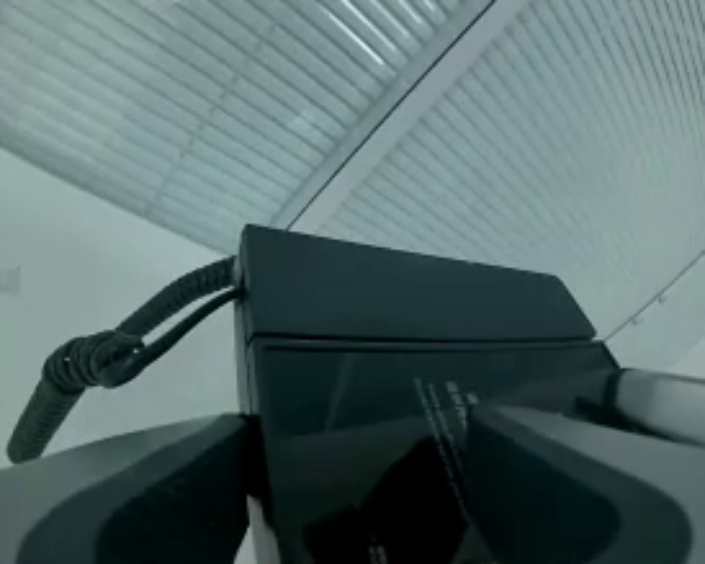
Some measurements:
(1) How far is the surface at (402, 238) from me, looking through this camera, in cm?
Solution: ~60.2 cm
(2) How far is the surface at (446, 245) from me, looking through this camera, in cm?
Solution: ~63.9 cm
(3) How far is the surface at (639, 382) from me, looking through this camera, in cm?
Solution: ~14.0 cm
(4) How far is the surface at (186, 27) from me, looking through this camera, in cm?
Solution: ~31.7 cm
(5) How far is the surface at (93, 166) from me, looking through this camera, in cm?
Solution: ~39.3 cm
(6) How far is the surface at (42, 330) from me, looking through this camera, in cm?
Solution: ~26.0 cm
